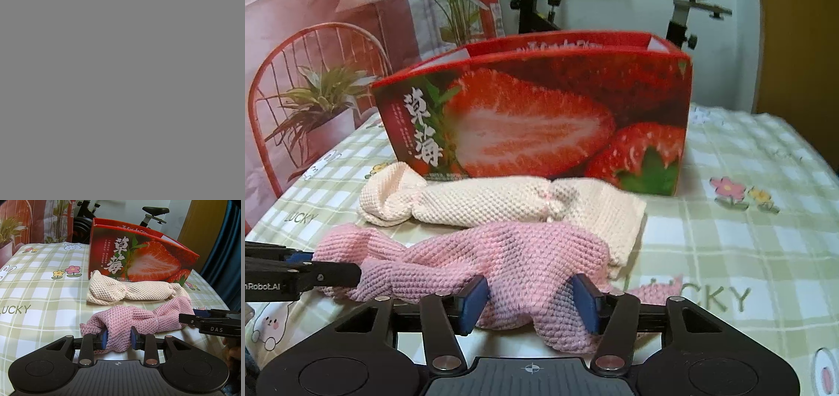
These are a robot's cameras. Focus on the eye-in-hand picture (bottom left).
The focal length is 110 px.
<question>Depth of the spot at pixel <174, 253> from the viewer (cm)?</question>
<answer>24.1 cm</answer>
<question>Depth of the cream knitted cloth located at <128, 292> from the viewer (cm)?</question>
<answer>22.3 cm</answer>
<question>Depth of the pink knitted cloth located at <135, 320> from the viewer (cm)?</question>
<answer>16.6 cm</answer>
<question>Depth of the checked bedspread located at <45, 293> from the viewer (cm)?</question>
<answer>19.8 cm</answer>
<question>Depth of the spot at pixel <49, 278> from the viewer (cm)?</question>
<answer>23.1 cm</answer>
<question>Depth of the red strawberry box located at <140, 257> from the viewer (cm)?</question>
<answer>23.9 cm</answer>
